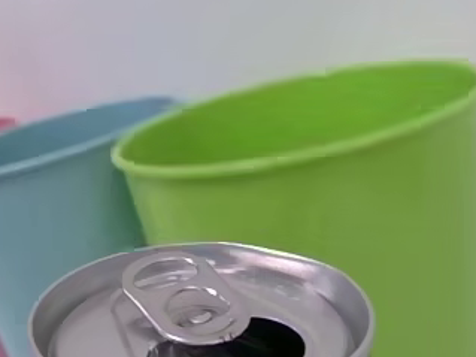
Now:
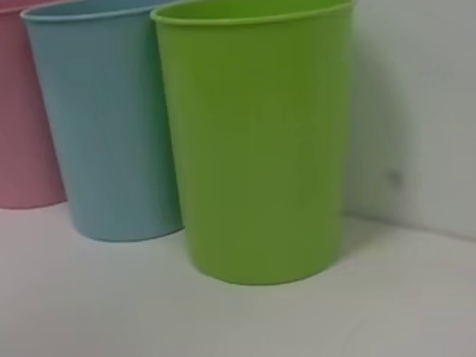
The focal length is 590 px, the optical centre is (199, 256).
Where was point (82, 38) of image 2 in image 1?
[10, 203]
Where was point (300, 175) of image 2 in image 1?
out of view
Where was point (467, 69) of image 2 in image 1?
out of view
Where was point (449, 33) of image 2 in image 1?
out of view
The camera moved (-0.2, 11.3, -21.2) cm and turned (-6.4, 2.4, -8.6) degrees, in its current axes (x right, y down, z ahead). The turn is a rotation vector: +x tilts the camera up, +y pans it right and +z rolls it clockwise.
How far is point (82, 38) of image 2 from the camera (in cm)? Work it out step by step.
In image 1: (10, 203)
Lens distortion: small
With the camera's turn undone = (10, 203) rotated by (6.4, -2.4, 8.6) degrees = (-6, 104)
Disparity in x = -6 - 82 = -88 px
Pixels from centre = -6 - 199 = -205 px
Depth = (focal length * move right - pixels from centre * move ahead) / disparity = (590 * (-0.2) - (-205) * (-21.2)) / (-88) = (-118 - 4346) / (-88) = -4464 / (-88) = 50.7 cm
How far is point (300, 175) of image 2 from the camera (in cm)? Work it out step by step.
In image 1: out of view, so can't triangulate
Estimated depth ~ 47.0 cm
